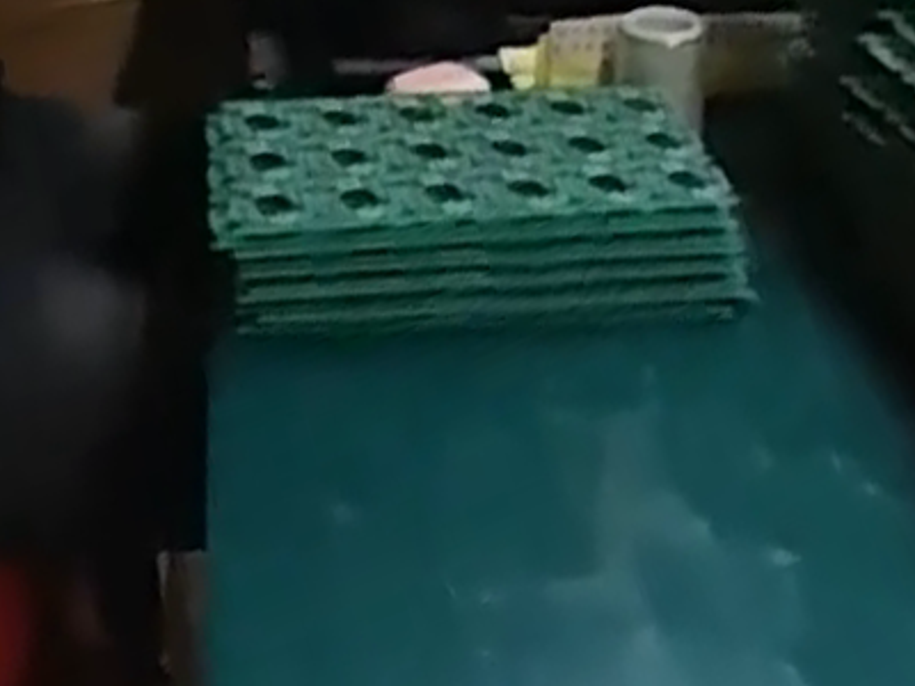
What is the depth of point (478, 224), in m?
0.709
